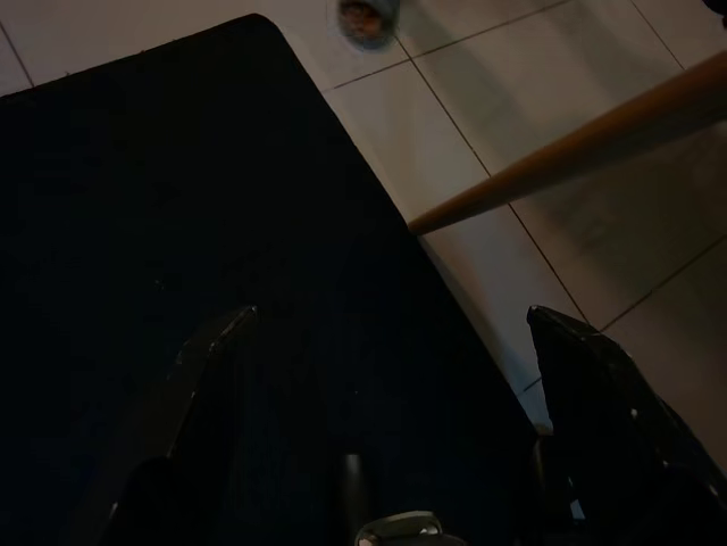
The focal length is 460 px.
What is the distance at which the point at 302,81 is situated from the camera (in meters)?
0.77

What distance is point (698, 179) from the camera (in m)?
0.96

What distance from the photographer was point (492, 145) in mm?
828

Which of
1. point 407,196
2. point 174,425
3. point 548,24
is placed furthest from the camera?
point 548,24

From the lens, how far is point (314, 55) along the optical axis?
792 mm

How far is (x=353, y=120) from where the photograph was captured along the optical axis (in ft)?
2.53

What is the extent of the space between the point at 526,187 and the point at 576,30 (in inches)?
29.36

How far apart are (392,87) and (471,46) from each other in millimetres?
202

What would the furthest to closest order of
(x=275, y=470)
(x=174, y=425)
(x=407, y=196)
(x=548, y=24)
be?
(x=548, y=24), (x=407, y=196), (x=275, y=470), (x=174, y=425)

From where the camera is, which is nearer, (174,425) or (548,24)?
(174,425)

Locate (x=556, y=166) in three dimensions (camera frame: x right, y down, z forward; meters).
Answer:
(0.164, -0.091, 0.402)

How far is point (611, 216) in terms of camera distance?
868mm

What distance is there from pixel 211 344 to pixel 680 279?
1005mm

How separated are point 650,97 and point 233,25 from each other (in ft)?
2.26

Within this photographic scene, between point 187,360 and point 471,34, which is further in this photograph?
point 471,34

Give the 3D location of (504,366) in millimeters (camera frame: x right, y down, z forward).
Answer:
(216, 149, 725)

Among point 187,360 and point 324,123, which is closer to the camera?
point 187,360

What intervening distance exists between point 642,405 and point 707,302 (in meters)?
1.00

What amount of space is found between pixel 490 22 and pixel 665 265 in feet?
1.90

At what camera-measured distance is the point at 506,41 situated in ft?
2.99

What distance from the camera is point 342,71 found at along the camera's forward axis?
797mm

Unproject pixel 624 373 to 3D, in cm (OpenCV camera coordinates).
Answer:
(4.4, 1.7, 7.8)

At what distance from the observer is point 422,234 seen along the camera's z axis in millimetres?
739
